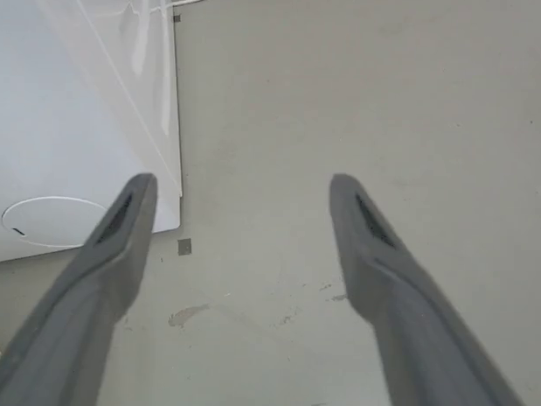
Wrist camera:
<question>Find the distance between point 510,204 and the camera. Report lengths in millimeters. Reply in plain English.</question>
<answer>Around 501 millimetres.</answer>
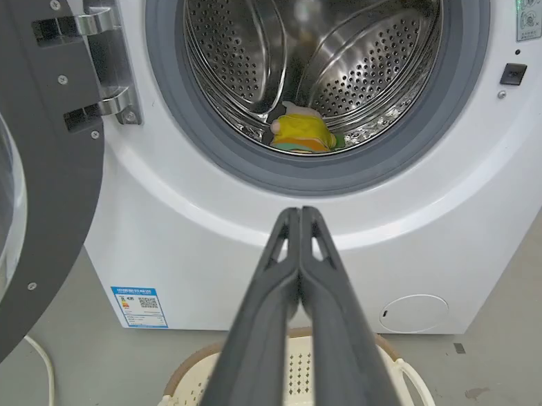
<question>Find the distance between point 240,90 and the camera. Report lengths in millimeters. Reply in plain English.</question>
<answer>Around 738 millimetres.</answer>
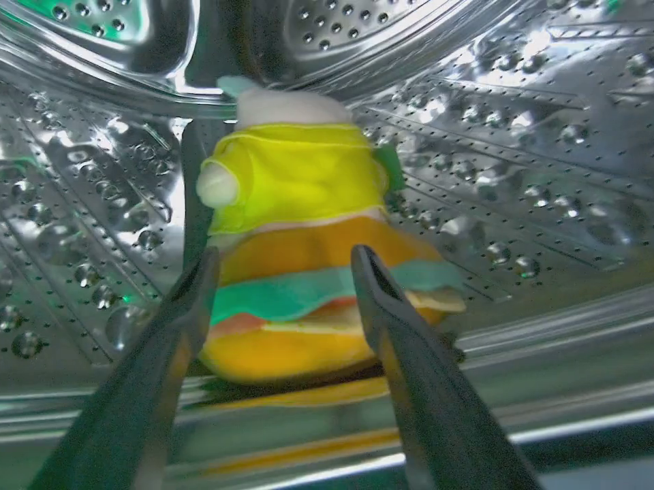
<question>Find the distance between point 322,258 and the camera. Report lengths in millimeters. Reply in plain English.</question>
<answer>Around 125 millimetres.</answer>
